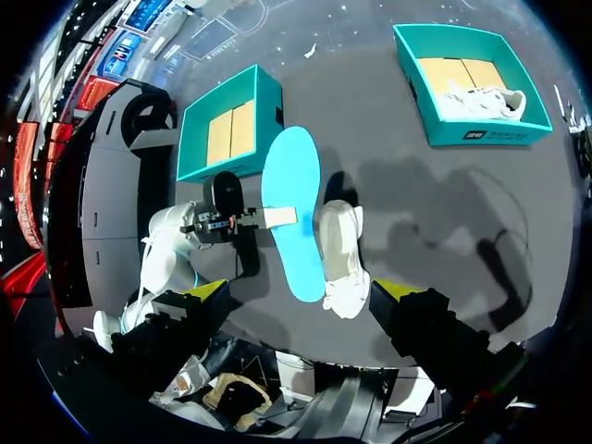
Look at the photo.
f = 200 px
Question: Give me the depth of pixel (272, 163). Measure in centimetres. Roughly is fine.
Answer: Roughly 27 centimetres from the viewpoint.

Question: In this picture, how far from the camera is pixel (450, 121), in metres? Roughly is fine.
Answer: Around 0.25 metres.

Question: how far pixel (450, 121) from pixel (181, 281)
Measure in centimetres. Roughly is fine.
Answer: Best guess: 59 centimetres.

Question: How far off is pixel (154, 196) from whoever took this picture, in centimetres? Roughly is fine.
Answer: About 208 centimetres.

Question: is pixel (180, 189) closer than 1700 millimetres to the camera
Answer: Yes

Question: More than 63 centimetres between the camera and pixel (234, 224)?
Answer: No

